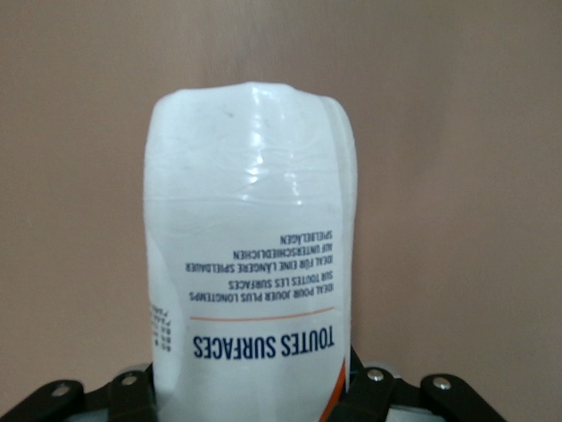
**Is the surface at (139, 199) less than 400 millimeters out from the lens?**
yes

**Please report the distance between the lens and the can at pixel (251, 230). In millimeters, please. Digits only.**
93

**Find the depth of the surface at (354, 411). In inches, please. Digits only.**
3.4

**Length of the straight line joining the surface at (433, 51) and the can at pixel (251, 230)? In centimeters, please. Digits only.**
18.5

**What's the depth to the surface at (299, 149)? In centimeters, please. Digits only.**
9.8

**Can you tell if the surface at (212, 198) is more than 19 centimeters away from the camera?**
no

